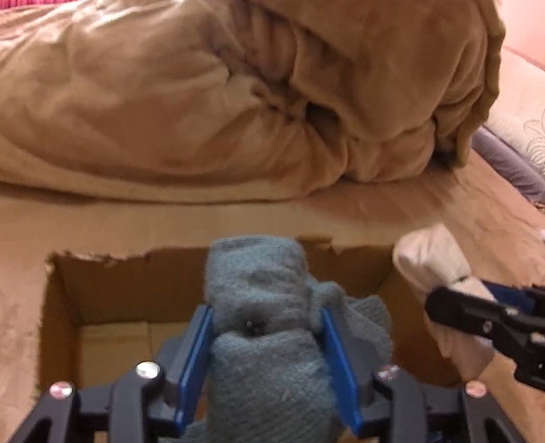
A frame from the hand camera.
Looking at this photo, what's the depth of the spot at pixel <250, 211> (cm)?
32.9

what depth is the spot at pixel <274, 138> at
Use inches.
13.3

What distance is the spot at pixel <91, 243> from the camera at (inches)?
9.2

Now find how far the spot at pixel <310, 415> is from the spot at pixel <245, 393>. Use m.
0.023

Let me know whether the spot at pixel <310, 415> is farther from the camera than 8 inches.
No.

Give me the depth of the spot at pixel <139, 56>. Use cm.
22.4

